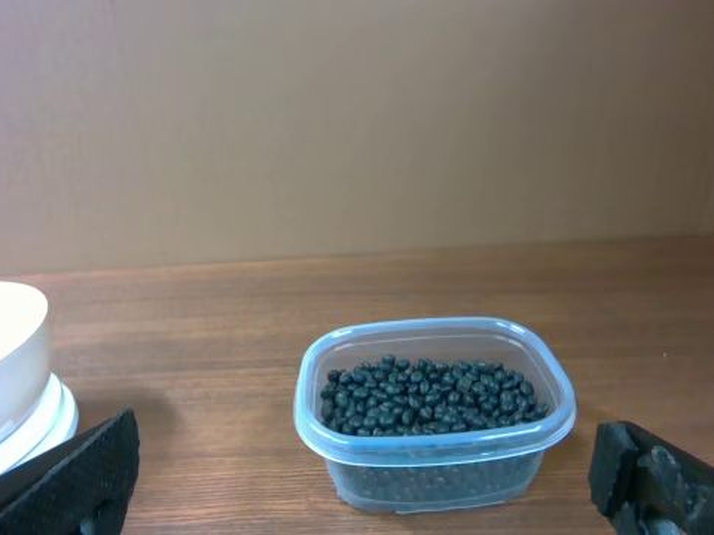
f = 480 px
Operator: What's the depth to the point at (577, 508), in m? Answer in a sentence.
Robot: The point at (577, 508) lies at roughly 0.283 m from the camera.
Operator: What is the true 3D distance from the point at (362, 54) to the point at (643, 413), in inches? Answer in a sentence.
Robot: The point at (362, 54) and the point at (643, 413) are 17.5 in apart.
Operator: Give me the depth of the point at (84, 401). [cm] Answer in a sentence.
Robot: Along the camera's viewing axis, the point at (84, 401) is 39.9 cm out.
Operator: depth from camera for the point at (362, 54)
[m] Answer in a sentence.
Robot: The point at (362, 54) has a depth from the camera of 0.535 m.
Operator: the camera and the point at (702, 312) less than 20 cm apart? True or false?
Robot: False.
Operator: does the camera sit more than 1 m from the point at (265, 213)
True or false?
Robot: False.
